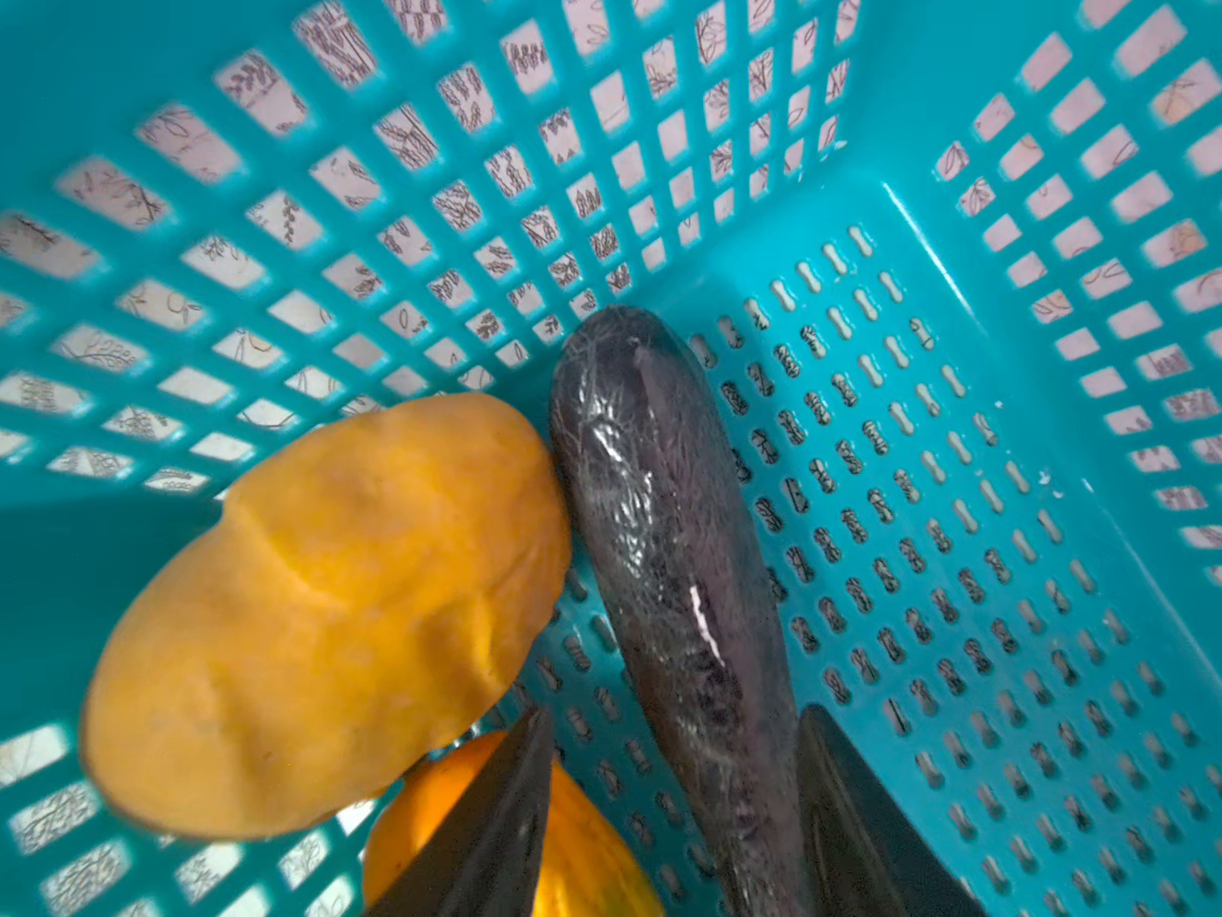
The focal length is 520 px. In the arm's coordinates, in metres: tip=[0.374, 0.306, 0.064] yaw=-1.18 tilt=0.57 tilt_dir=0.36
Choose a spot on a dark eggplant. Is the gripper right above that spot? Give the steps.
Dark eggplant: pixel (664, 516)
Spot straight below the gripper: (667, 705)
Offset right in the image ≈ -0.001 m
Offset up in the image ≈ 0.038 m
Image right, in the arm's axes = (cos(yaw), sin(yaw)) = (cos(-1.18), sin(-1.18)) = (0.381, -0.925)
Image up, in the arm's axes = (-sin(yaw), cos(yaw)) = (0.925, 0.381)
Move = offset right × image right + offset up × image up = -0.001 × (0.381, -0.925) + 0.038 × (0.925, 0.381) = (0.035, 0.015) m
Target = tip + move = (0.374, 0.306) + (0.035, 0.015) = (0.409, 0.321) m
Length of the move = √(0.035² + 0.015²) = 0.038 m
Lined up (within 0.02 m)? 0.038 ≥ 0.02, so no
